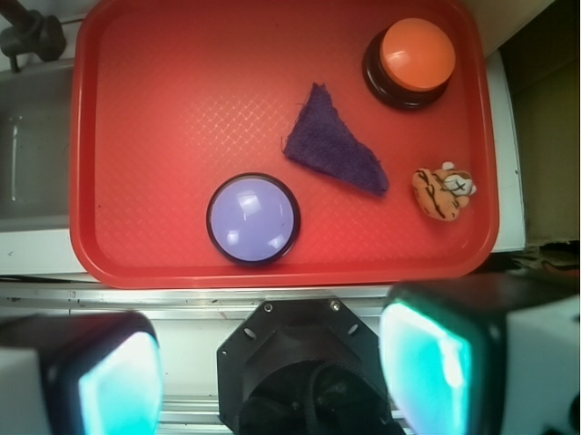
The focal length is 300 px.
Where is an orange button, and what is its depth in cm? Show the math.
Location: (418, 56)
Endpoints: (389, 27), (444, 82)
Size in pixels = √((444 - 389)² + (82 - 27)²) = 78 px
Real size ≈ 7.1 cm
Depth = focal length × real size / size in pixels = 300 × 7.1 / 78 = 27.3 cm
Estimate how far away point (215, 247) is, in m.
0.287
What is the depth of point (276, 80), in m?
0.294
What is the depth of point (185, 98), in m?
0.291
